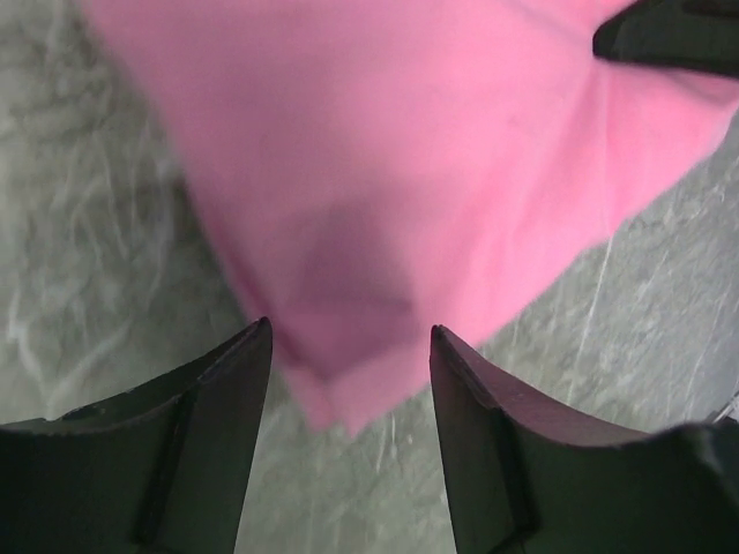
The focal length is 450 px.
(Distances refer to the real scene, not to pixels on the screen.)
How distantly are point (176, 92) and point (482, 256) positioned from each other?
13.0cm

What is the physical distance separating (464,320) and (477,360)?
0.095 meters

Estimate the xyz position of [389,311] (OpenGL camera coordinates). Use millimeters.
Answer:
(9, -12, -178)

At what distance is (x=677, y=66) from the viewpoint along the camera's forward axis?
7.70 inches

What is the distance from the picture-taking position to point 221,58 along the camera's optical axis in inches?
5.11

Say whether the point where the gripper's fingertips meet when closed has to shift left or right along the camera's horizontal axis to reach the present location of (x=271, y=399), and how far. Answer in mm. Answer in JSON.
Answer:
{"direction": "left", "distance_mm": 31}

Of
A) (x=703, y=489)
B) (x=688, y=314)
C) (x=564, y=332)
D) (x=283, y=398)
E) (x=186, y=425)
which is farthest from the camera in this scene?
(x=688, y=314)

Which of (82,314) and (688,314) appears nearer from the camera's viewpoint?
(82,314)

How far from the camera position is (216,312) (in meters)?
0.154

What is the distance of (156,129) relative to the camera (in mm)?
129

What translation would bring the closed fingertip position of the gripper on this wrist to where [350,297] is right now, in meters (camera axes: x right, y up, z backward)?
(-0.001, 0.011, -0.020)

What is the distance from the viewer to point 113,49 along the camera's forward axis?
119 millimetres

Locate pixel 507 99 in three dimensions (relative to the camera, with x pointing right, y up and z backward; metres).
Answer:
(0.056, 0.072, -0.180)

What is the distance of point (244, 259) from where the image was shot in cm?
15.2

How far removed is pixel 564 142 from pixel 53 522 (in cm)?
21.6

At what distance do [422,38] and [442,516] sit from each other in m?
0.246

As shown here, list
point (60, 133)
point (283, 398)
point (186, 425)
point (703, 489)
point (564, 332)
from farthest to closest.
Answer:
point (564, 332), point (283, 398), point (60, 133), point (186, 425), point (703, 489)

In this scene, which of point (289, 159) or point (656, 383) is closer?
point (289, 159)

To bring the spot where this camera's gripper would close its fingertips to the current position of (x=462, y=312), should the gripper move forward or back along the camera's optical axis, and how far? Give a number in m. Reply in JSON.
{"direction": "forward", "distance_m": 0.051}

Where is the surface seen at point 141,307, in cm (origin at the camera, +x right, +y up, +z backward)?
(-7.1, -0.9, -14.0)

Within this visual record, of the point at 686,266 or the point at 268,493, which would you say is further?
the point at 686,266

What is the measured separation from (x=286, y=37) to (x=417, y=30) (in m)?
0.047

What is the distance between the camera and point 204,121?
0.134 m

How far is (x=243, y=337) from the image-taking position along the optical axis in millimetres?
125

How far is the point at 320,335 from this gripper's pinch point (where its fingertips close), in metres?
0.023

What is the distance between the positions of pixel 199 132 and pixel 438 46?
87mm

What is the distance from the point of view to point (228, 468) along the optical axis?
10.5cm
